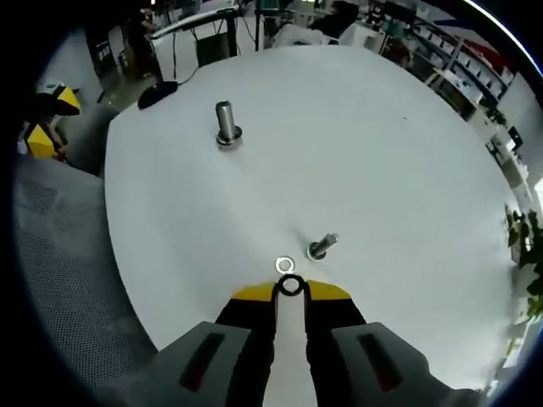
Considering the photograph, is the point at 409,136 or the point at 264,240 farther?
the point at 409,136

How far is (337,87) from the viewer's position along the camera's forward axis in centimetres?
33.3

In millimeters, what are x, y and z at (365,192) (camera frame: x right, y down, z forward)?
(107, -13, 216)

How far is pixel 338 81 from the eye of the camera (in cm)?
35.0

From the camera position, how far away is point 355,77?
380mm

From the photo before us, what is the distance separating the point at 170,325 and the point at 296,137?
0.292 meters

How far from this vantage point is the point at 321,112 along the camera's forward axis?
0.923 feet

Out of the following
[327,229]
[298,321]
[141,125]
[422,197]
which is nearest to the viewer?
[298,321]

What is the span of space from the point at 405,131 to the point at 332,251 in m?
0.307

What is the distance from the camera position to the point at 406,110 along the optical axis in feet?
1.100

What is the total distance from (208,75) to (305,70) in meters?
0.247

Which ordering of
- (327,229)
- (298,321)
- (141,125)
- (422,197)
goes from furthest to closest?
(141,125), (422,197), (327,229), (298,321)

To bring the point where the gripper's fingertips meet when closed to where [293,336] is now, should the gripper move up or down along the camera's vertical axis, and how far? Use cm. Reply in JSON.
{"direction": "down", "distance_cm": 7.7}

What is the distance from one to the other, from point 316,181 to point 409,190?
0.499ft

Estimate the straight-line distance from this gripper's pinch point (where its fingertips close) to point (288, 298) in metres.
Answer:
0.050

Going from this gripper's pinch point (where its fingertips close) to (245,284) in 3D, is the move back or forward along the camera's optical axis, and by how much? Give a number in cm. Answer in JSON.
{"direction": "forward", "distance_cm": 3.5}

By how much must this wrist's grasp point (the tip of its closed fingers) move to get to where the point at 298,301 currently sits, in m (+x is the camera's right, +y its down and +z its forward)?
(0.004, 0.042, 0.031)

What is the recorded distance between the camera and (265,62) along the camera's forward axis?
383 mm

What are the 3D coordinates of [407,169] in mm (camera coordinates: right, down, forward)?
(208, -56, 242)

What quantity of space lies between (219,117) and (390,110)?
0.365 meters

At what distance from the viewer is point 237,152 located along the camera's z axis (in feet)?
0.757

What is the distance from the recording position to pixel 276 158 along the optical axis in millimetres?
229

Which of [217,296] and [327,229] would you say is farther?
[327,229]

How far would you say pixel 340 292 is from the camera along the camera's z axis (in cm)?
8.7

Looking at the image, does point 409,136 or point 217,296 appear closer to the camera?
point 217,296

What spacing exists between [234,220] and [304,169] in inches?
4.17

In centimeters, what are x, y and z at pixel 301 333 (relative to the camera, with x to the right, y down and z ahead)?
(1.9, 13.0, 14.3)
